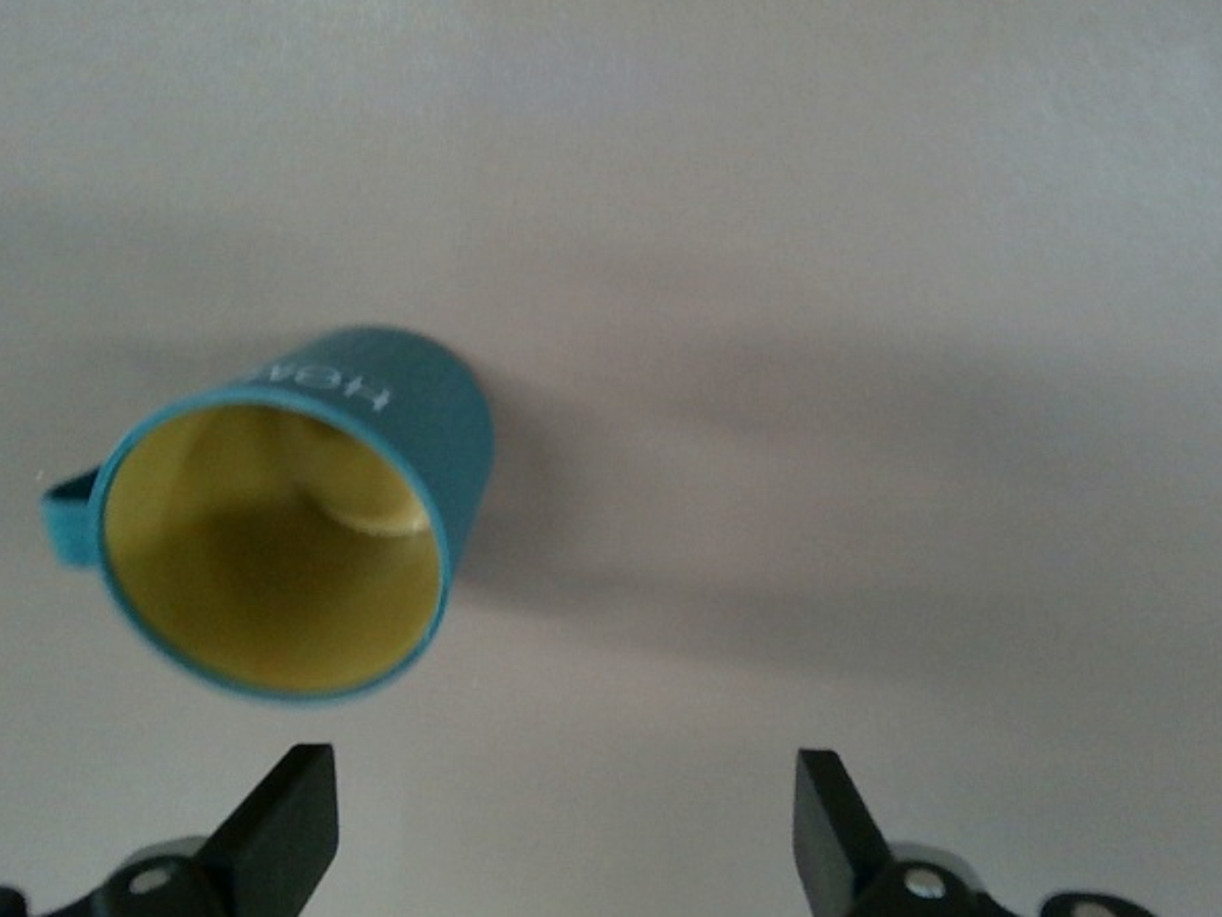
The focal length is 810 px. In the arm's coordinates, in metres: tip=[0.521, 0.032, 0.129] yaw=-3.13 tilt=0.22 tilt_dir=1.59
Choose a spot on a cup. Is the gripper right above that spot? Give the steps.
Cup: at (277, 522)
Where the gripper would land: (591, 523)
Error right in the picture ~ -0.102 m
Error up in the picture ~ 0.011 m
Picture right, in the arm's axes = (cos(yaw), sin(yaw)) = (cos(-3.13), sin(-3.13)) = (-1.000, -0.012)
Picture up, in the arm's axes = (-sin(yaw), cos(yaw)) = (0.012, -1.000)
Move = error right * picture right + error up * picture up = -0.102 * (-1.000, -0.012) + 0.011 * (0.012, -1.000) = (0.102, -0.010) m
Target = tip + move = (0.521, 0.032) + (0.102, -0.010) = (0.623, 0.022) m
Distance to move = sqrt(0.102**2 + (-0.010)**2) = 0.102 m
Lined up (within 0.02 m)? 0.102 >= 0.02, so no
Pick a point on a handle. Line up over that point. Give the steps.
Handle: at (65, 508)
Where the gripper would land: (591, 523)
Error right in the picture ~ -0.130 m
Error up in the picture ~ 0.038 m
Picture right, in the arm's axes = (cos(yaw), sin(yaw)) = (cos(-3.13), sin(-3.13)) = (-1.000, -0.012)
Picture up, in the arm's axes = (-sin(yaw), cos(yaw)) = (0.012, -1.000)
Move = error right * picture right + error up * picture up = -0.130 * (-1.000, -0.012) + 0.038 * (0.012, -1.000) = (0.130, -0.036) m
Target = tip + move = (0.521, 0.032) + (0.130, -0.036) = (0.651, -0.004) m
Distance to move = sqrt(0.130**2 + (-0.036)**2) = 0.135 m
Lined up before moving (within 0.02 m)? 0.135 >= 0.02, so no
